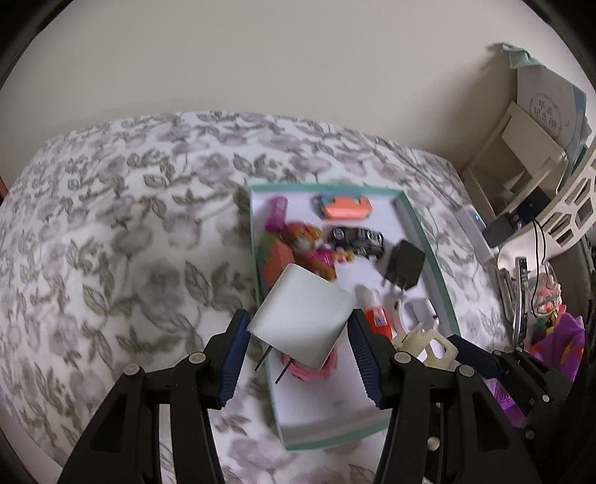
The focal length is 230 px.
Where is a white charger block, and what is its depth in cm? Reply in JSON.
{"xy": [305, 311], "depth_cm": 10.5}
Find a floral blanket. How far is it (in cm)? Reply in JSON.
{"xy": [125, 246], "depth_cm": 23.1}
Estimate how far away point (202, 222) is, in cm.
26.7
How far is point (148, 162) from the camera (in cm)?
30.4
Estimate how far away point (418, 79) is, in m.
0.335
